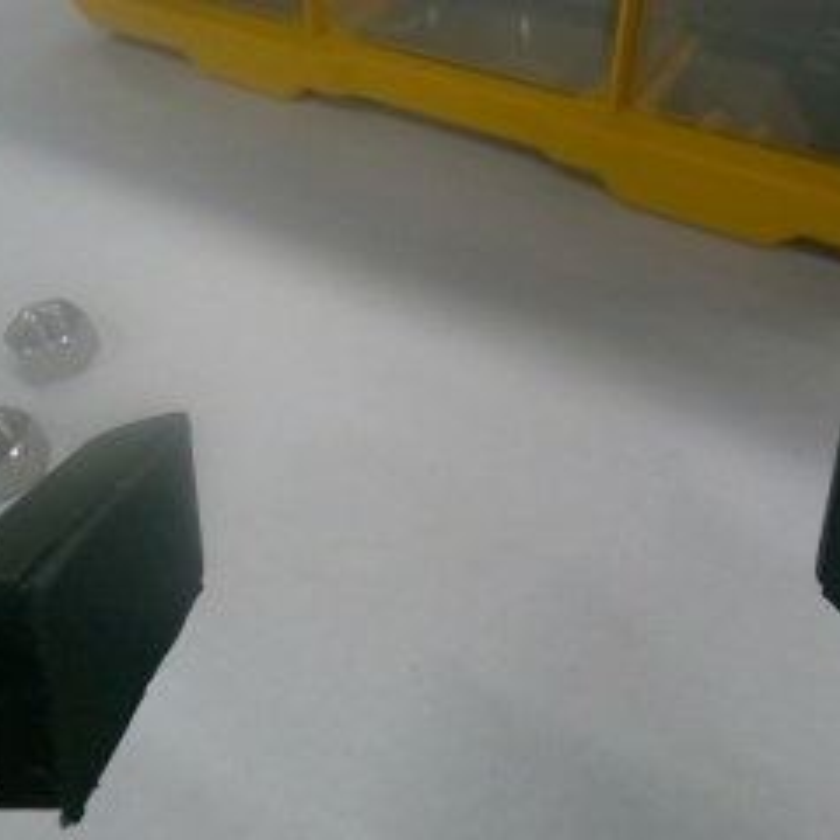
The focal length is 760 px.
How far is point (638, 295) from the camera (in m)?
0.23
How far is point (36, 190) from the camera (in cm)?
27.9
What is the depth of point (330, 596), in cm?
17.2
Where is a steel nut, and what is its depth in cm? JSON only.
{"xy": [47, 334], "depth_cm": 22.1}
